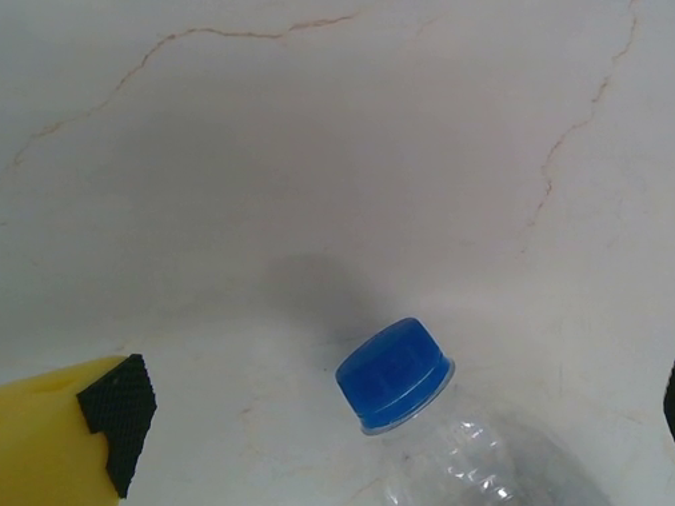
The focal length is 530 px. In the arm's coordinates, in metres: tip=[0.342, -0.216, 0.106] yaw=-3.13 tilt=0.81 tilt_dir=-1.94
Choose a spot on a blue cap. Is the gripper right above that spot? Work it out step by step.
Blue cap: pixel (400, 367)
Spot straight below the gripper: (311, 365)
Error right in the picture ≈ 0.017 m
Error up in the picture ≈ 0.001 m
Picture right, in the arm's axes = (cos(yaw), sin(yaw)) = (cos(-3.13), sin(-3.13)) = (-1.000, -0.012)
Picture up, in the arm's axes = (-sin(yaw), cos(yaw)) = (0.012, -1.000)
Move = error right × picture right + error up × picture up = 0.017 × (-1.000, -0.012) + 0.001 × (0.012, -1.000) = (-0.017, -0.001) m
Goal = tip + move = (0.342, -0.216) + (-0.017, -0.001) = (0.325, -0.217) m
Distance to move = √((-0.017)² + (-0.001)²) = 0.017 m
Lined up (within 0.02 m)? 0.017 < 0.02, so yes
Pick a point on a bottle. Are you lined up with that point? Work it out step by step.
Bottle: pixel (444, 454)
Spot straight below the gripper: (311, 365)
Error right in the picture ≈ 0.048 m
Error up in the picture ≈ -0.031 m
Picture right, in the arm's axes = (cos(yaw), sin(yaw)) = (cos(-3.13), sin(-3.13)) = (-1.000, -0.012)
Picture up, in the arm's axes = (-sin(yaw), cos(yaw)) = (0.012, -1.000)
Move = error right × picture right + error up × picture up = 0.048 × (-1.000, -0.012) + (-0.031) × (0.012, -1.000) = (-0.048, 0.030) m
Goal = tip + move = (0.342, -0.216) + (-0.048, 0.030) = (0.294, -0.186) m
Distance to move = √((-0.048)² + 0.030²) = 0.057 m
Lined up (within 0.02 m)? 0.057 ≥ 0.02, so no
